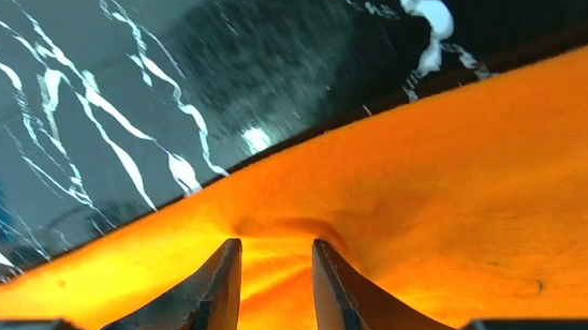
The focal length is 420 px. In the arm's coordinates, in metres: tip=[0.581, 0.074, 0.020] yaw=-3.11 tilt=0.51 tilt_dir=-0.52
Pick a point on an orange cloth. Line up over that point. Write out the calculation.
Orange cloth: at (471, 197)
Going straight down, the gripper lands at: (282, 239)
Offset right in the image ≈ 0.057 m
Offset up in the image ≈ 0.031 m
Image right, in the arm's axes = (cos(yaw), sin(yaw)) = (cos(-3.11), sin(-3.11)) = (-1.000, -0.032)
Image up, in the arm's axes = (-sin(yaw), cos(yaw)) = (0.032, -1.000)
Move = offset right × image right + offset up × image up = 0.057 × (-1.000, -0.032) + 0.031 × (0.032, -1.000) = (-0.056, -0.033) m
Goal = tip + move = (0.581, 0.074) + (-0.056, -0.033) = (0.525, 0.041) m
Distance to move = √((-0.056)² + (-0.033)²) = 0.065 m
Lined up before moving (within 0.02 m)? 0.065 ≥ 0.02, so no
